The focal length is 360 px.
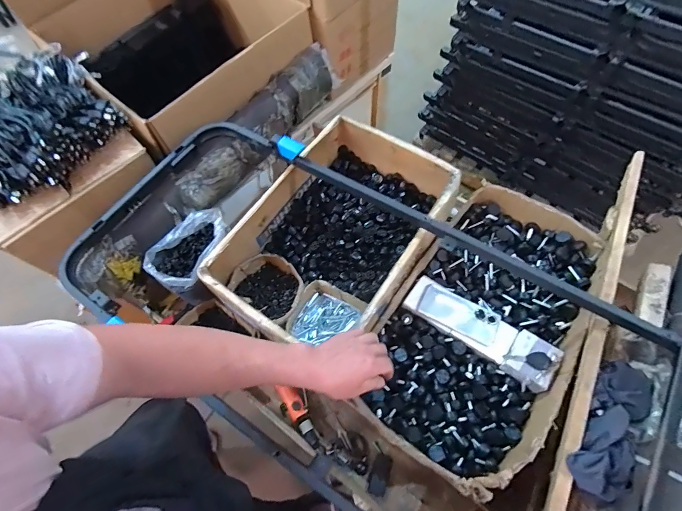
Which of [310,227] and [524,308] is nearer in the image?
[524,308]

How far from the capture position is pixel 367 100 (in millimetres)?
1366

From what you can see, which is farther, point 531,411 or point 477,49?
point 477,49

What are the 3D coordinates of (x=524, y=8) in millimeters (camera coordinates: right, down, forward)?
(566, -760, 1100)

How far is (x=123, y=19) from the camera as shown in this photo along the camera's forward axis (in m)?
1.298

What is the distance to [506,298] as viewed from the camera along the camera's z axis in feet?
2.599

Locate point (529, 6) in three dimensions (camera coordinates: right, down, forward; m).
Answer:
(0.573, -0.758, 1.086)

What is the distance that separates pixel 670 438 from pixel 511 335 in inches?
10.77

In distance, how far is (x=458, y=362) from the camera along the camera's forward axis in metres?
0.724

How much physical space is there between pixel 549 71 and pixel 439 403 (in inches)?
44.73

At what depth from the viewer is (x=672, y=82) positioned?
101.4cm

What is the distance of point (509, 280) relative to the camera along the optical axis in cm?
80.4

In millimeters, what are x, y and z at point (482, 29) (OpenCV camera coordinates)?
(489, -784, 1236)

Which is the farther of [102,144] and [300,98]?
[300,98]

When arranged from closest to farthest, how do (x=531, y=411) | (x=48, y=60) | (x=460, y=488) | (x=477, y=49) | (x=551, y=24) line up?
(x=460, y=488) < (x=531, y=411) < (x=48, y=60) < (x=551, y=24) < (x=477, y=49)

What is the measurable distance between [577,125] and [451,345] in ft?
3.275

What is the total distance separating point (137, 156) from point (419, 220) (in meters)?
0.631

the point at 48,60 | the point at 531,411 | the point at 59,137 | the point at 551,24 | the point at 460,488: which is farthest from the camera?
the point at 551,24

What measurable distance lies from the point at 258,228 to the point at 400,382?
45.8cm

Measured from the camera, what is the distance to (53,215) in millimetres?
735

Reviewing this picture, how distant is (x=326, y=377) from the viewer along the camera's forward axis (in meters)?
0.510

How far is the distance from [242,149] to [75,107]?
14.57 inches

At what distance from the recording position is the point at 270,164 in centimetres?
115.2
